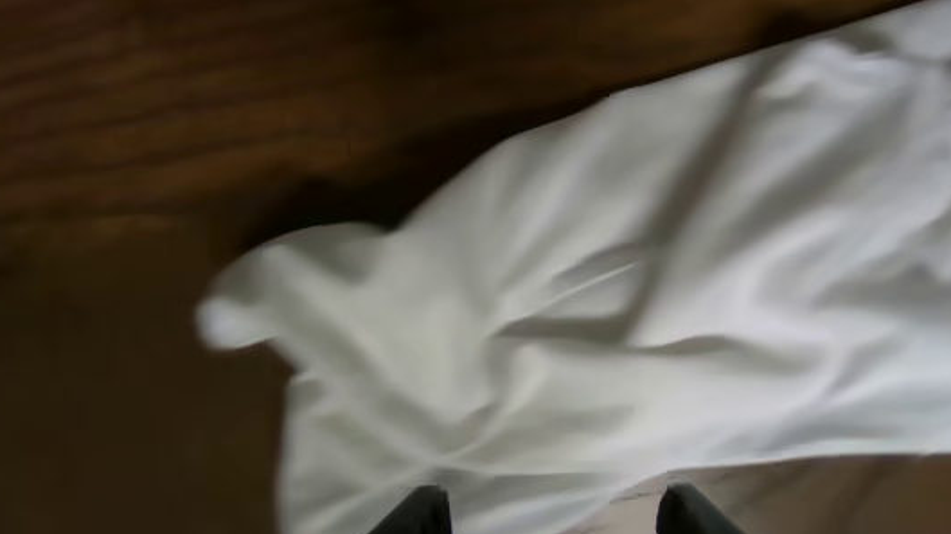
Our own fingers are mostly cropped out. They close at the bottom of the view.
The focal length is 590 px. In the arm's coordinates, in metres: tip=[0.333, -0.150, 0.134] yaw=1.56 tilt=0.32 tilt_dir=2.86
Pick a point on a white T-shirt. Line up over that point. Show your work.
White T-shirt: at (696, 290)
Going straight down, the gripper lands at: (526, 354)
Offset right in the picture ≈ 0.060 m
Offset up in the picture ≈ 0.024 m
Picture right, in the arm's axes = (cos(yaw), sin(yaw)) = (cos(1.56), sin(1.56)) = (0.011, 1.000)
Picture up, in the arm's axes = (-sin(yaw), cos(yaw)) = (-1.000, 0.011)
Move = offset right × picture right + offset up × picture up = 0.060 × (0.011, 1.000) + 0.024 × (-1.000, 0.011) = (-0.023, 0.060) m
Goal = tip + move = (0.333, -0.150) + (-0.023, 0.060) = (0.310, -0.090) m
Length of the move = √((-0.023)² + 0.060²) = 0.064 m
Lined up to begin with (within 0.02 m)? 0.064 ≥ 0.02, so no
